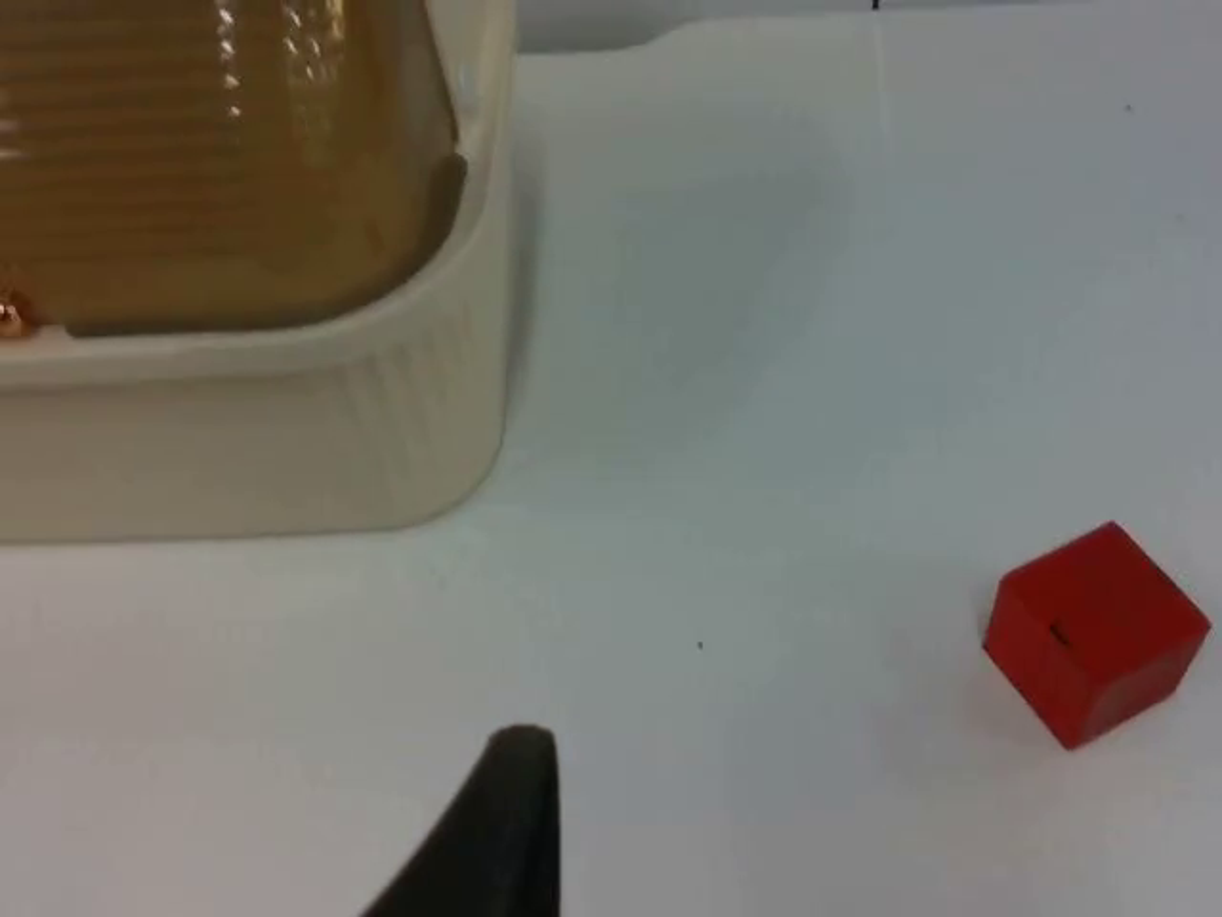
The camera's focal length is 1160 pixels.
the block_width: 6.5 cm.
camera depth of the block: 39.3 cm.
